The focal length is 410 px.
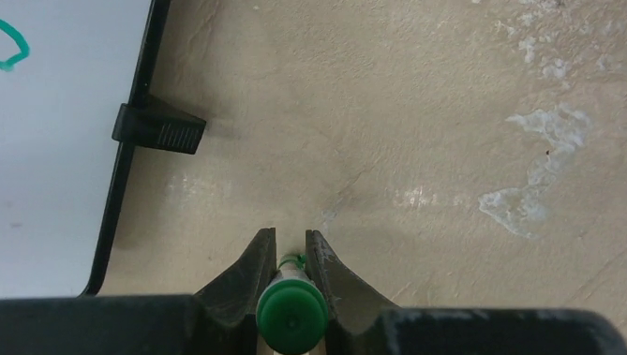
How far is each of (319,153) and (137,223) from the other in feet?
0.307

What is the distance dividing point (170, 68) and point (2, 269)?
9.9cm

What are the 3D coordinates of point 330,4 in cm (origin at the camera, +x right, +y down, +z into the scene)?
(0.6, -6.7, 15.5)

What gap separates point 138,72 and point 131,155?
32 mm

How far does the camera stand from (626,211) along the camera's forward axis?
7.04 inches

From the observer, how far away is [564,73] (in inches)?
6.32

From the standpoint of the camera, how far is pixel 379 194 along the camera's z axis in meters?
0.181

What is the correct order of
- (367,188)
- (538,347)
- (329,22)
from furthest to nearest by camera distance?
(367,188)
(329,22)
(538,347)

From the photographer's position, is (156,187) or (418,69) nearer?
(418,69)

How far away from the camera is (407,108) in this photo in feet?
0.550

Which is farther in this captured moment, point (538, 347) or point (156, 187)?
point (156, 187)

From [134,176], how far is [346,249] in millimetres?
103

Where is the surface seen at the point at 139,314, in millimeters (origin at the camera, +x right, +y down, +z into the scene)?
(-18, 14, 40)

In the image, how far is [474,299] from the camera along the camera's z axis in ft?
0.647

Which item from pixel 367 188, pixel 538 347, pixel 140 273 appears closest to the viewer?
pixel 538 347

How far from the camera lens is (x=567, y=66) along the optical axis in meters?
0.160

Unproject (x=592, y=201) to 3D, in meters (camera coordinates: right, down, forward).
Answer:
(0.120, 0.010, 0.178)

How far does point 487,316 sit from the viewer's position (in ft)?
0.140

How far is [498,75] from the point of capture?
0.162m

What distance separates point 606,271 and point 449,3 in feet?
0.461

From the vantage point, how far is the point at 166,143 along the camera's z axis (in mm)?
145

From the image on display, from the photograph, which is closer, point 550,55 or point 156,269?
point 550,55
